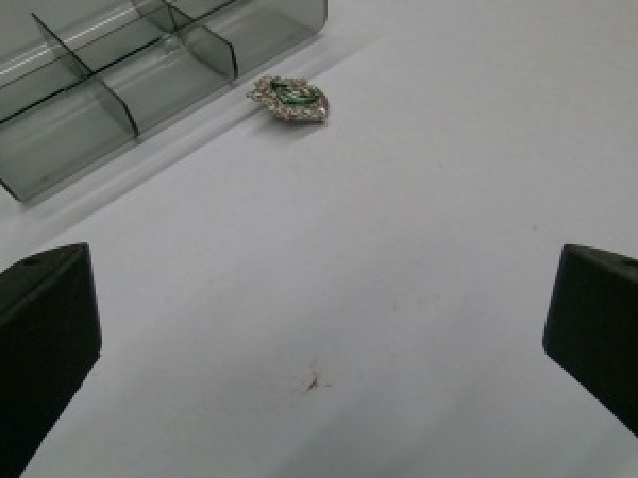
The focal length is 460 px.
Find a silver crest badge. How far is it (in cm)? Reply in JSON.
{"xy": [292, 98], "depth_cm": 21.7}
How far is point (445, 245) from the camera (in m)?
0.173
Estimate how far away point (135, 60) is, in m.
0.255
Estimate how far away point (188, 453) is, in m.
0.142
